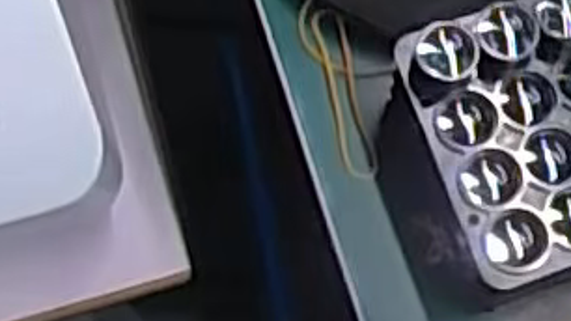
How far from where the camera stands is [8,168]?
1.916 ft

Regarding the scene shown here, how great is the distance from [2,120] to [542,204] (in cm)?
28.9

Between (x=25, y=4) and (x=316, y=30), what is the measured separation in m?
0.155

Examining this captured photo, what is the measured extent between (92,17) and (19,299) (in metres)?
0.166

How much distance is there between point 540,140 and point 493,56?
0.035m

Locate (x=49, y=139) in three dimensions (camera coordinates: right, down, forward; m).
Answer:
(-0.116, -0.011, 0.578)

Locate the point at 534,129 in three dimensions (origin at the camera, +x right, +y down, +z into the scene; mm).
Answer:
(91, -11, 406)

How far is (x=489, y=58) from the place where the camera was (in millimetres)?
409

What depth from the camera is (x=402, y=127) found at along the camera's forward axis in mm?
462

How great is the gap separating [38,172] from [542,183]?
0.933 ft

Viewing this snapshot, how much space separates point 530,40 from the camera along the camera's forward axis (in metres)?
0.408

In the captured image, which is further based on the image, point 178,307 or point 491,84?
point 178,307

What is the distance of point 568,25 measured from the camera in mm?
404

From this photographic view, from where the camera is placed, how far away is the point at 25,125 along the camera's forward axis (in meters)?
0.575

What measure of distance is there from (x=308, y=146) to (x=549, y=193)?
0.112 meters

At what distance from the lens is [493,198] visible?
15.81 inches

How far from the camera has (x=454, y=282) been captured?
442mm

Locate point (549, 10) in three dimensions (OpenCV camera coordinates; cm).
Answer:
(9.6, -5.5, 40.5)

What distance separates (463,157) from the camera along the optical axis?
15.92 inches
